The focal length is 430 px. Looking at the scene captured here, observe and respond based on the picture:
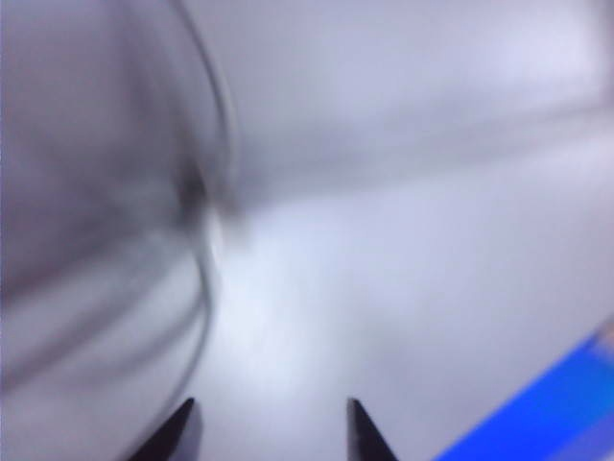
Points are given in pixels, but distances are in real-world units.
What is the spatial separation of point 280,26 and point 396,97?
0.04 m

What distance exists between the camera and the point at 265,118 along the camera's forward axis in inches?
4.62

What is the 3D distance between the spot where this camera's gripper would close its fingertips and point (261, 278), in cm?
5.0

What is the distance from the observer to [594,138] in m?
0.16

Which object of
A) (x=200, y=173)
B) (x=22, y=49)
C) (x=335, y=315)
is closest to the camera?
(x=22, y=49)

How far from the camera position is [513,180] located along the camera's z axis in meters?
0.16

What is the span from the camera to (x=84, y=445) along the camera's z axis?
0.14 metres

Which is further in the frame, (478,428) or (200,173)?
(478,428)

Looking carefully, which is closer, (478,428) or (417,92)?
(417,92)

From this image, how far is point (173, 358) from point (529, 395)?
17.6 cm

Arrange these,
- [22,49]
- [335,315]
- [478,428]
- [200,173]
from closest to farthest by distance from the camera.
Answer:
1. [22,49]
2. [200,173]
3. [335,315]
4. [478,428]

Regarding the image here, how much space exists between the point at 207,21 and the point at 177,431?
0.292 ft

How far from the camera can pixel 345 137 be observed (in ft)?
0.42

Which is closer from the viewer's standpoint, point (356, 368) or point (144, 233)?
point (144, 233)

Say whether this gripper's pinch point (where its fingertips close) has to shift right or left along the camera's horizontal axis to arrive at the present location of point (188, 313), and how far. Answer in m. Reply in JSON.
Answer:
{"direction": "left", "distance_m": 0.030}

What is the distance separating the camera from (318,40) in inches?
4.47

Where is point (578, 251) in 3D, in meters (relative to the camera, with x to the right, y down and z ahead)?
(0.112, 0.008, 0.186)

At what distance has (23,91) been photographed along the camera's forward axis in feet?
0.32

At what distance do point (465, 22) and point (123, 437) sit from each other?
0.17m

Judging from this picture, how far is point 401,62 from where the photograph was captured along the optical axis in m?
0.12

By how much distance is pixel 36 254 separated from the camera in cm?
11.2

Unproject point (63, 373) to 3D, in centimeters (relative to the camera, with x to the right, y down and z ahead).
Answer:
(-7.4, 4.2, 12.9)

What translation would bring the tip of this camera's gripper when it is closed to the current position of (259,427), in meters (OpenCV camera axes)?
(-0.012, 0.036, 0.069)

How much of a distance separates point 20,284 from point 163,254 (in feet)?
0.12

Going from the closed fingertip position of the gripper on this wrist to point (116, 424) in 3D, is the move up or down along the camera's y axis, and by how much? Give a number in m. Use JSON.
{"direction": "down", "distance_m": 0.024}

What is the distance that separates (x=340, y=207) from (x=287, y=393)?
7.4 centimetres

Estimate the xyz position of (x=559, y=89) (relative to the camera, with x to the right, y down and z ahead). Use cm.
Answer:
(8.2, -4.7, 14.7)
